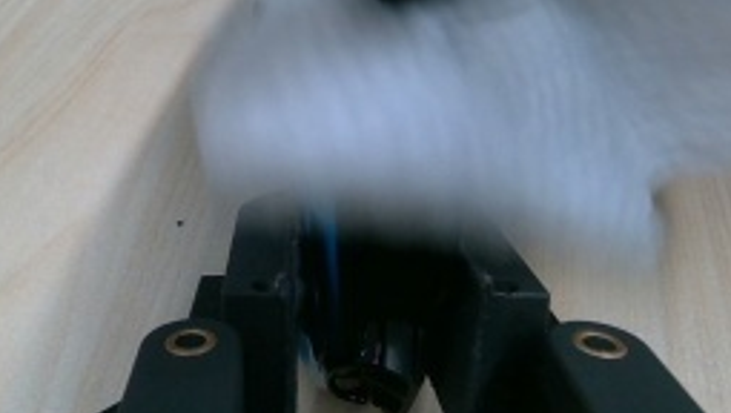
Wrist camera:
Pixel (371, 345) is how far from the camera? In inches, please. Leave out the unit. 3.3
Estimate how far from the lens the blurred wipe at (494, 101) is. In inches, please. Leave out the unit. 3.6
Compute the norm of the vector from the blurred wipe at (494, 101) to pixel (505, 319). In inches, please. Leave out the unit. 1.3
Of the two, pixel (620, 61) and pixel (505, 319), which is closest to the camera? pixel (505, 319)
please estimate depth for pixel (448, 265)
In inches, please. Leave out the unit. 3.3
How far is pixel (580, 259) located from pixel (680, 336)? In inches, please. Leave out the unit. 1.0
